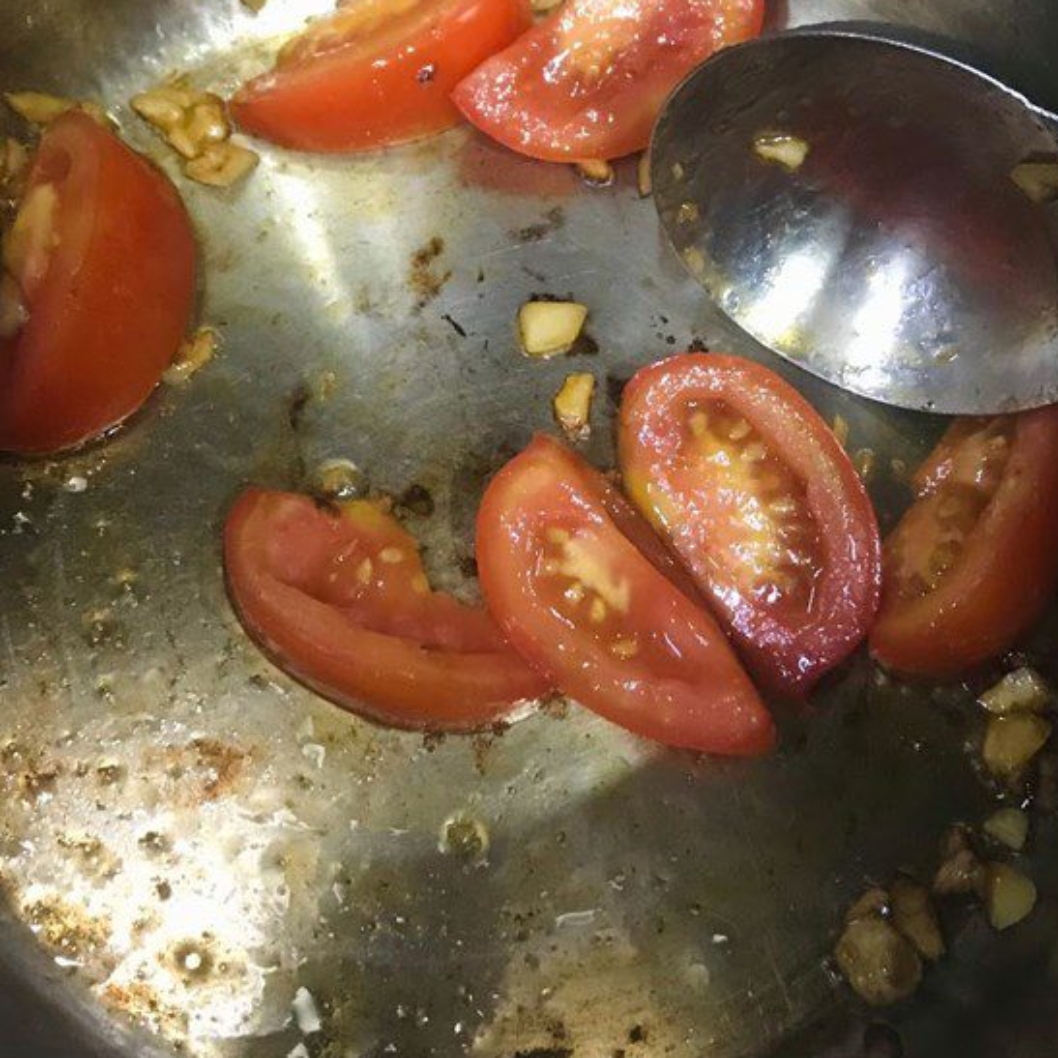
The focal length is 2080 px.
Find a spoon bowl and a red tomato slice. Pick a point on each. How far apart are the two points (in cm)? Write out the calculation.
Spoon bowl: pixel (882, 219), depth ≈ 34.3 cm
Red tomato slice: pixel (755, 509), depth ≈ 34.2 cm
Difference in the image plane ≈ 5.2 cm
Depth difference = 34.3 - 34.2 = 0.1 cm
Straight-line distance = sqrt(difference in the image plane^2 + depth difference^2) = sqrt(5.2^2 + 0.1^2) = 5.2 cm
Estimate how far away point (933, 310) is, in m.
0.344
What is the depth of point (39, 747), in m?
0.339
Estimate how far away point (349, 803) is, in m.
0.335
